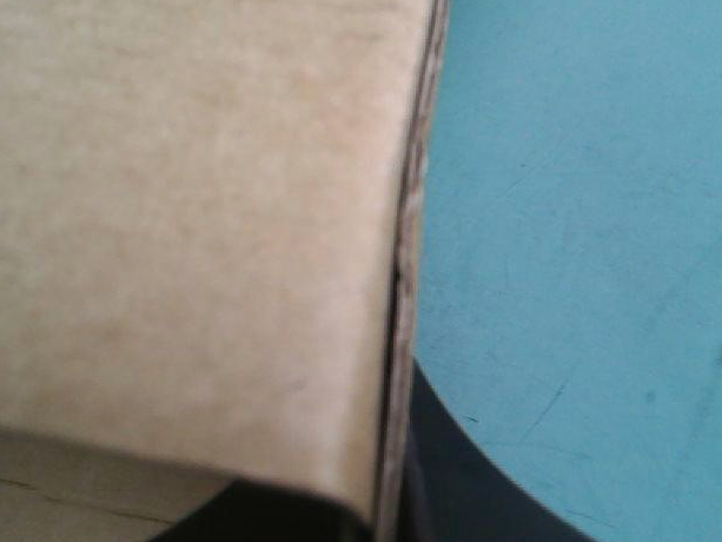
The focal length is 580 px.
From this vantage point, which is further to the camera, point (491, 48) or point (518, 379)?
point (491, 48)

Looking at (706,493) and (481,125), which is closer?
(706,493)

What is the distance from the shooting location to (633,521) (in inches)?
8.98

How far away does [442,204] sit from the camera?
270 mm

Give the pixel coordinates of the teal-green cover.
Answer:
(577,225)

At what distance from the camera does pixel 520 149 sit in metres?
0.279

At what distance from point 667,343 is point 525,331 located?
5.9cm

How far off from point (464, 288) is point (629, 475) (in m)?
0.097

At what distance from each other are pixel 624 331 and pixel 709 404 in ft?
0.139

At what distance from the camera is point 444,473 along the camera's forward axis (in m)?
0.078

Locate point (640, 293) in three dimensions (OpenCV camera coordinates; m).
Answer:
(0.122, 0.010, 0.257)

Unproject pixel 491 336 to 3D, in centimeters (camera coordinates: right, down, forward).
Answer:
(5.6, 2.8, 25.0)

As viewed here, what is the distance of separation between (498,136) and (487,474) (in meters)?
0.227

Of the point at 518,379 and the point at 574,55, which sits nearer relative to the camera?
the point at 518,379

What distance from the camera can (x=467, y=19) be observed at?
30.3 cm

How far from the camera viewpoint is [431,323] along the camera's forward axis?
25.2 centimetres

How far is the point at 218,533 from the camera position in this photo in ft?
0.207

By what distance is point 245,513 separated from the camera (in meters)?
0.068
